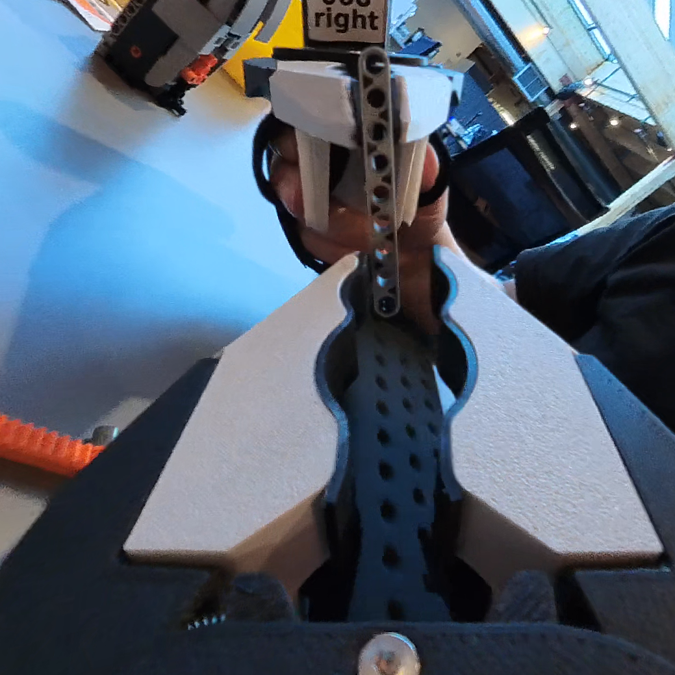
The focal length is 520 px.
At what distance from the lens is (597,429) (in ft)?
0.250

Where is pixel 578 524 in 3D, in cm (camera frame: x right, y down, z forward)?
(3.1, 2.4, 6.5)

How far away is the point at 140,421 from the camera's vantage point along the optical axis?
0.290 ft

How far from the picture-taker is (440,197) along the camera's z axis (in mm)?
302

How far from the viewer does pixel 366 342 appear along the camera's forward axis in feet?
1.035

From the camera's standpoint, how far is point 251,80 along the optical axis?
198mm

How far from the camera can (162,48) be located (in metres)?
0.335

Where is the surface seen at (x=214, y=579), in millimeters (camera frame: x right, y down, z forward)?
(-14, 28, 67)

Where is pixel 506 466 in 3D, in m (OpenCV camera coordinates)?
(0.025, 0.018, 0.073)

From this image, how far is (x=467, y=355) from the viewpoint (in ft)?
0.307

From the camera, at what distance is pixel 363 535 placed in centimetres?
20.4

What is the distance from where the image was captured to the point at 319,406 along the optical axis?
3.42 inches
